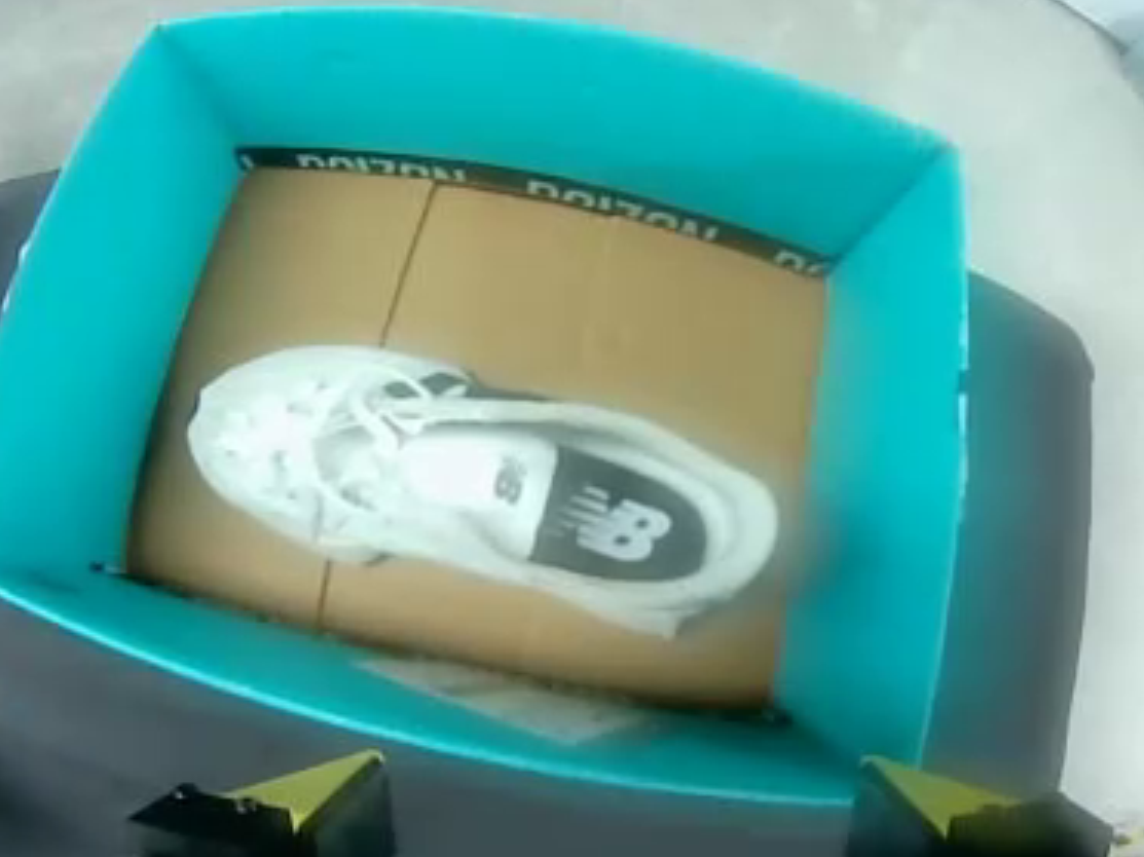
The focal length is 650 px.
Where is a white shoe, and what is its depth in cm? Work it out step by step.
Pixel: (365, 454)
Endpoints: (462, 568), (502, 397)
Span in pixels = sqrt((502 - 462)^2 + (568 - 397)^2) = 176 px
Physical span ≈ 7.2 cm
Depth = focal length * physical span / span in pixels = 650 * 7.2 / 176 = 26.6 cm
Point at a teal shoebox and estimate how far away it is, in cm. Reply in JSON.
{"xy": [661, 124], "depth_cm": 27.2}
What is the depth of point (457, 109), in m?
0.277
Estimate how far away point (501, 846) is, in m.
0.333
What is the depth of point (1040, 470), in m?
0.403
